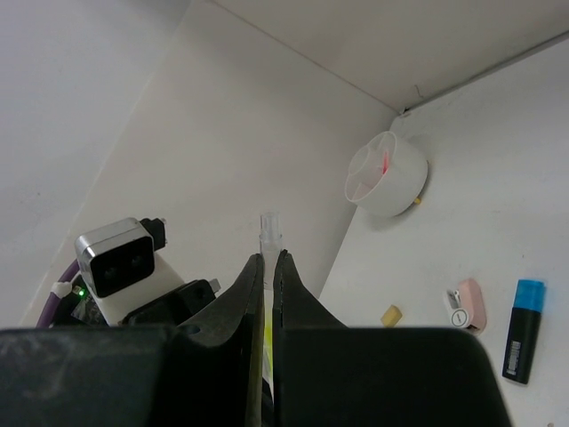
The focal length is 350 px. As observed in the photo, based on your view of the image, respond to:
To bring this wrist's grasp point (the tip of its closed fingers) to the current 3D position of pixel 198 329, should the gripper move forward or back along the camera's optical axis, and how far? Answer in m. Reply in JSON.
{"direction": "back", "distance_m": 0.077}

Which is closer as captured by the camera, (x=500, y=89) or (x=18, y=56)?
(x=500, y=89)

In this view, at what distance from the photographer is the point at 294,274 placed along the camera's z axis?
116 millimetres

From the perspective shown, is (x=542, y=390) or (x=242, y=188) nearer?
(x=542, y=390)

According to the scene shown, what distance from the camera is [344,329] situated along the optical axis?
34 millimetres

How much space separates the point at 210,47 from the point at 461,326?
2.467ft

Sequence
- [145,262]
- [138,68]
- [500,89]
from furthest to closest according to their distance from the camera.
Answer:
1. [138,68]
2. [500,89]
3. [145,262]

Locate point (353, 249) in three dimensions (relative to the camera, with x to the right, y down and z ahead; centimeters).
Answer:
(14.7, 7.3, 76.9)

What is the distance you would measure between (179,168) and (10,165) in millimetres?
328

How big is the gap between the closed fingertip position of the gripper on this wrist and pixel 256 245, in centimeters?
66.3

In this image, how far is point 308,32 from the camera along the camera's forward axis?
2.533 feet

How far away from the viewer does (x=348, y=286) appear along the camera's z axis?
2.364ft

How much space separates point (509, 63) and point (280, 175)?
0.49 metres

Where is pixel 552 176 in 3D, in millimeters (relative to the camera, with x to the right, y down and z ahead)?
(320, -47, 416)

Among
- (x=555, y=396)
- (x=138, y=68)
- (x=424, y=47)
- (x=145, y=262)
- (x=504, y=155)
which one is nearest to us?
(x=145, y=262)

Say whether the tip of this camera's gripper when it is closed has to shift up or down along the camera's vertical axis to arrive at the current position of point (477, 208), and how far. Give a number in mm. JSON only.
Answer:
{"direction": "up", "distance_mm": 30}

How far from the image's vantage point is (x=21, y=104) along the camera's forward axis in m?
0.71

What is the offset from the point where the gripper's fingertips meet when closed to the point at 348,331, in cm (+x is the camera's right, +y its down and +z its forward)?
(1.1, -0.8, -11.5)

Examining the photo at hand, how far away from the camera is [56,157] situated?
720 millimetres

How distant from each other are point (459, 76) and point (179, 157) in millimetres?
612

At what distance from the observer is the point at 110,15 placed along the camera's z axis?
75.7 cm

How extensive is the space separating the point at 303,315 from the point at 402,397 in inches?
2.09

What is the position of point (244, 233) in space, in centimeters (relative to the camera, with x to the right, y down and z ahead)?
(-9.6, 4.0, 80.7)

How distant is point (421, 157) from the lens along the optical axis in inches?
24.80

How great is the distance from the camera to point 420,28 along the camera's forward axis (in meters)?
0.63

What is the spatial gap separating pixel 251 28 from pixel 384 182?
515 millimetres
